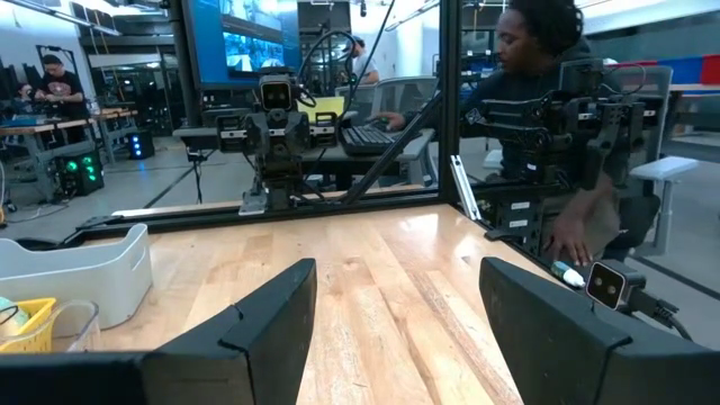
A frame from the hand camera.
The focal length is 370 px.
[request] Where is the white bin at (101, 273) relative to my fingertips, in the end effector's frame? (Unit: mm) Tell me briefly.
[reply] Move the gripper 294mm left, 147mm down and 244mm forward.
